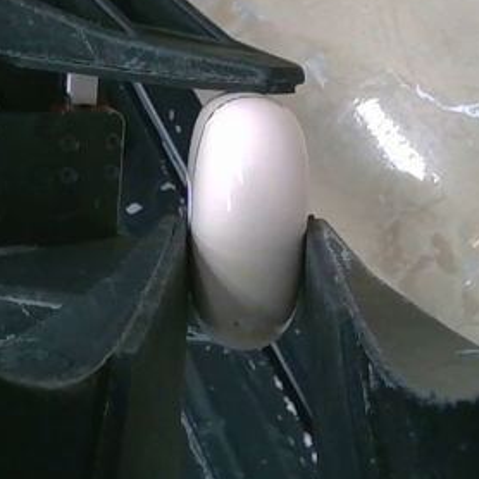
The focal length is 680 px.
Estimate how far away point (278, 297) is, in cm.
13.2
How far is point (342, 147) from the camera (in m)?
0.345
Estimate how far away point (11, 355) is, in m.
0.073
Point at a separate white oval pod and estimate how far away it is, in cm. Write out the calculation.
Pixel: (247, 161)
Edge pixels: (248, 95), (248, 348)
Size in the image = 348 - 95 = 253 px
Physical size ≈ 5.1 cm
Distance from the camera = focal length × physical size / size in the image = 680 × 5.1 / 253 = 13.7 cm
